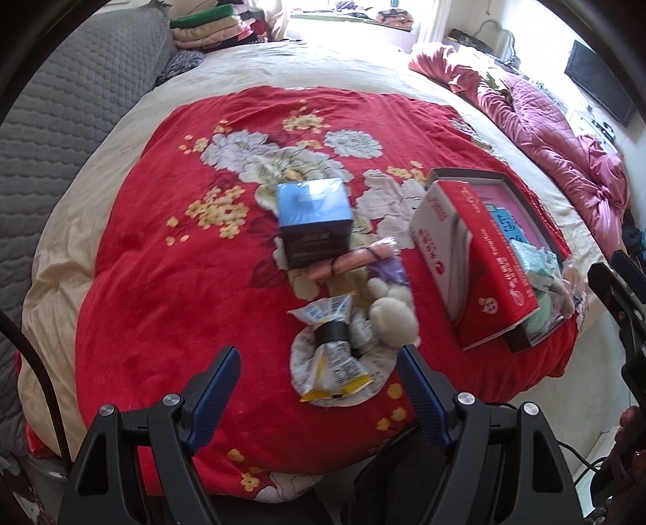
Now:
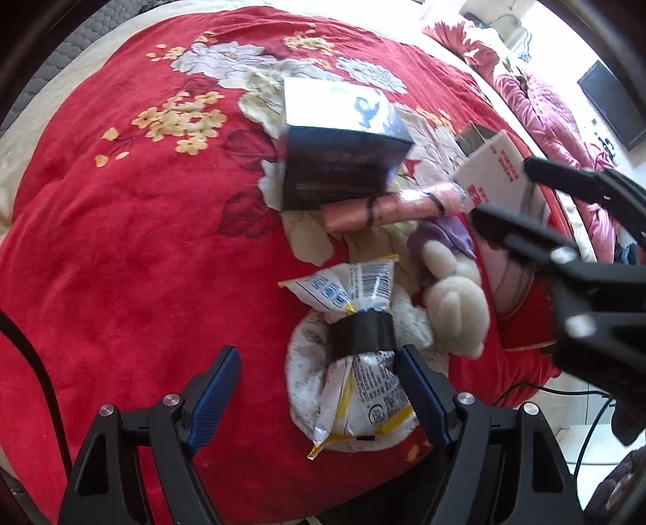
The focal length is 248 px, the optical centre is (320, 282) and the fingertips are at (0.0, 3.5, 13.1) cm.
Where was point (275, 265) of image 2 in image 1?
[285, 302]
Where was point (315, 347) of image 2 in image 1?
[308, 346]
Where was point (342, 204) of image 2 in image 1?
[317, 264]
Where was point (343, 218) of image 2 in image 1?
[317, 273]
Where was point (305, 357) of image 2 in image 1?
[301, 351]
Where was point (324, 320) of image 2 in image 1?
[312, 330]
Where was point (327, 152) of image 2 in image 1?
[304, 236]
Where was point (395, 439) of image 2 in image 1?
[357, 400]
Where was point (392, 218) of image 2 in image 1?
[345, 269]
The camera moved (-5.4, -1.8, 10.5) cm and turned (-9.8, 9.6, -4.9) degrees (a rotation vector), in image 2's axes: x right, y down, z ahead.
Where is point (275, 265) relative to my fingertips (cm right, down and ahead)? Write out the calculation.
Match in image 1: (285, 302)
Lens distortion: small
With the camera's turn undone = (285, 302) rotated by (9.8, -9.6, 4.9) degrees = (241, 254)
Parallax in x = 241 - 275 = -34 px
Pixels from centre = 241 - 320 = -79 px
Depth = (focal length × move right - pixels from centre × move ahead) / parallax = (248 × (-5.4) - (-79) × 10.5) / (-34) = (-1339.2 - (-829.5)) / (-34) = -509.7 / (-34) = 15.0 cm
Right of the camera = (x - centre x) × depth / focal length = (275 - 320) × 15.0 / 248 = -2.7 cm
Down from the camera = (y - centre y) × depth / focal length = (265 - 282) × 15.0 / 248 = -1.0 cm
From the fingertips = (right, down, depth) - fingertips = (-2.7, -1.0, 15.0) - (0.0, 3.5, 13.1) = (-2.7, -4.5, 1.9) cm
Would closing now pinch that exact spot? no
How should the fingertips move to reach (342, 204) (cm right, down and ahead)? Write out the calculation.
Match in image 1: (317, 264)
Lens distortion: small
With the camera's turn undone = (317, 264) rotated by (9.8, -9.6, 4.9) degrees = (278, 218)
Parallax in x = 278 - 342 = -64 px
Pixels from centre = 278 - 320 = -42 px
Depth = (focal length × move right - pixels from centre × move ahead) / parallax = (248 × (-5.4) - (-42) × 10.5) / (-64) = (-1339.2 - (-441)) / (-64) = -898.2 / (-64) = 14.0 cm
Right of the camera = (x - centre x) × depth / focal length = (342 - 320) × 14.0 / 248 = 1.2 cm
Down from the camera = (y - centre y) × depth / focal length = (204 - 282) × 14.0 / 248 = -4.4 cm
From the fingertips = (right, down, depth) - fingertips = (1.2, -4.4, 14.0) - (0.0, 3.5, 13.1) = (1.2, -7.9, 0.9) cm
Would closing now pinch that exact spot? no
